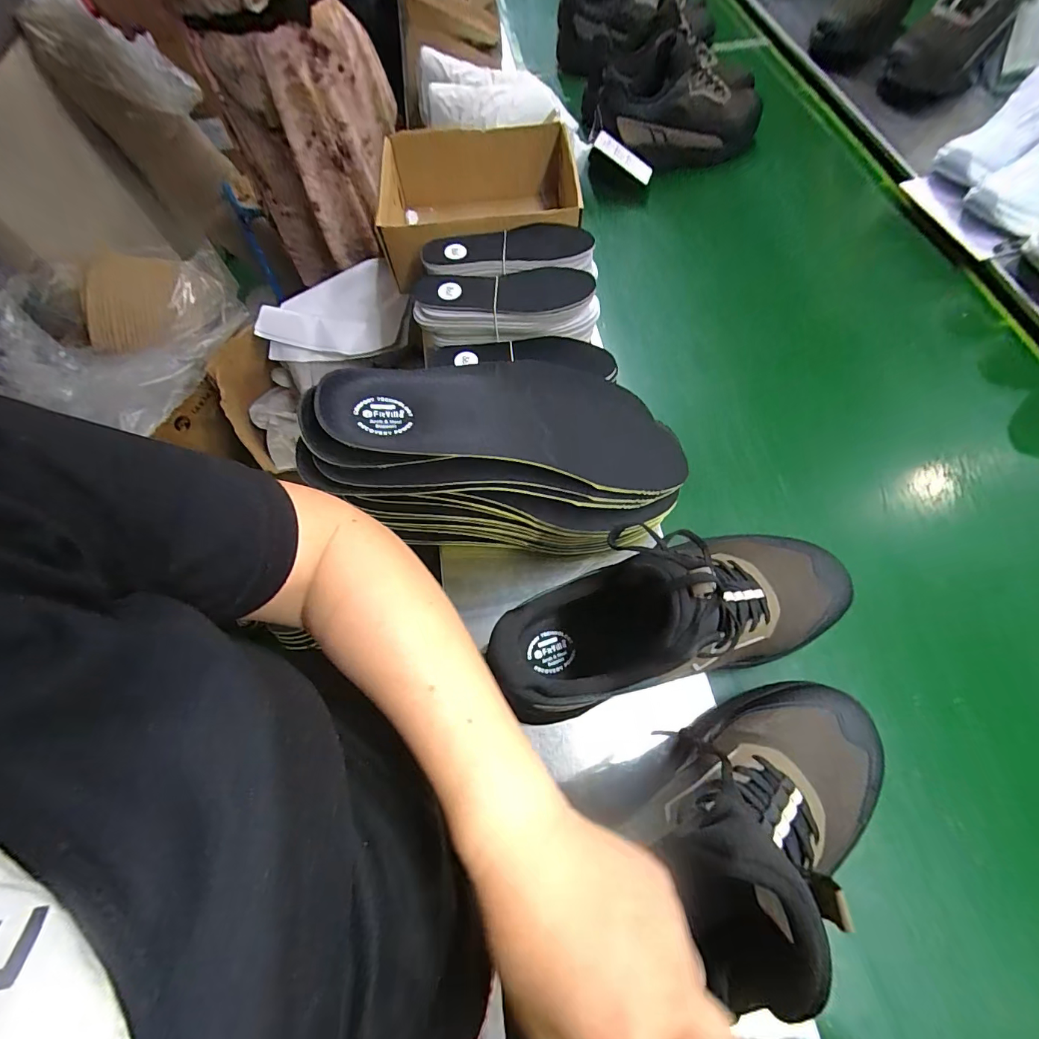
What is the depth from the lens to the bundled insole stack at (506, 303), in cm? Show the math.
Edge pixels: (412, 312), (599, 302)
Actual size across the line of sight ~ 22.0 cm
Size in the image = sqrt((599 - 412)**2 + (312 - 302)**2) = 187 px
Focal length ~ 450 px
Depth = focal length * actual size / size in the image = 450 * 22.0 / 187 = 52.9 cm
